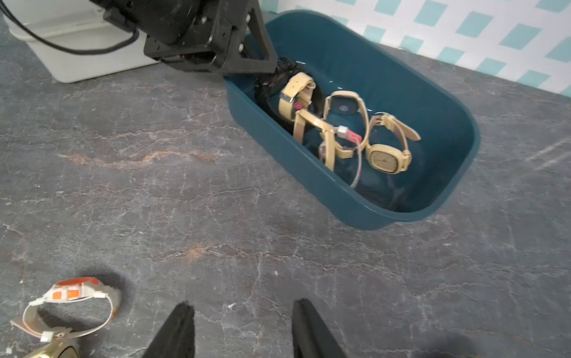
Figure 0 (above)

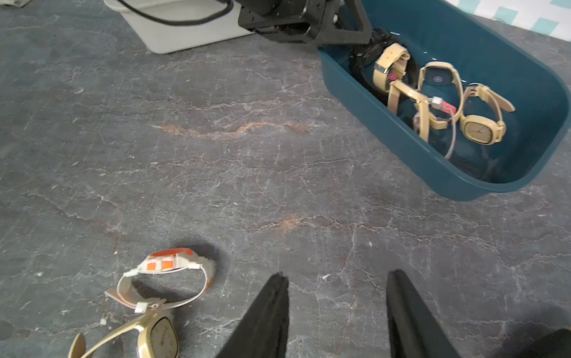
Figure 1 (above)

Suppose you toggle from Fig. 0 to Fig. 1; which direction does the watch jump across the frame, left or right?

right

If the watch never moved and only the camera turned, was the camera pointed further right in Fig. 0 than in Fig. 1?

yes

